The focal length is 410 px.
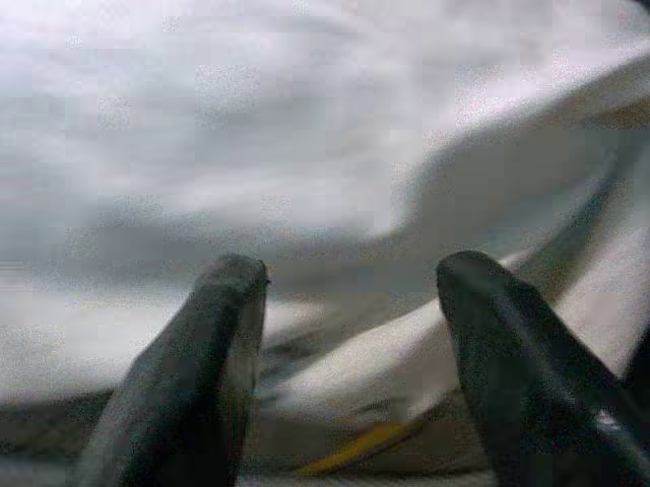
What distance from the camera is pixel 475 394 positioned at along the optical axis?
3.18 inches

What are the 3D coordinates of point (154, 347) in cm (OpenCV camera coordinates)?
(-2.5, 1.6, 6.2)

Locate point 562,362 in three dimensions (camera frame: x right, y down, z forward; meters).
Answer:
(0.035, 0.018, 0.060)

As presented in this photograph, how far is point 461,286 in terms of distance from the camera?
0.285ft

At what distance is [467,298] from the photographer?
84 mm

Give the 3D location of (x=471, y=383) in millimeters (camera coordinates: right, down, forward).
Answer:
(29, 28, 83)

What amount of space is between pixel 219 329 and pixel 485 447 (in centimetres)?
5.3

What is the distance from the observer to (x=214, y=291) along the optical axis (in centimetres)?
7.3

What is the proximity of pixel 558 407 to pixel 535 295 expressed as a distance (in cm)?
2.0

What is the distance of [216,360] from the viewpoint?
2.42 inches

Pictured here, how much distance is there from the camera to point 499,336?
2.71 inches

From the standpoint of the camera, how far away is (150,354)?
61 mm

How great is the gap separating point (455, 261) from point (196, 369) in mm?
62

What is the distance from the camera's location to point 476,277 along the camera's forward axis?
84 millimetres

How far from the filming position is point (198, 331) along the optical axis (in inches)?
2.53
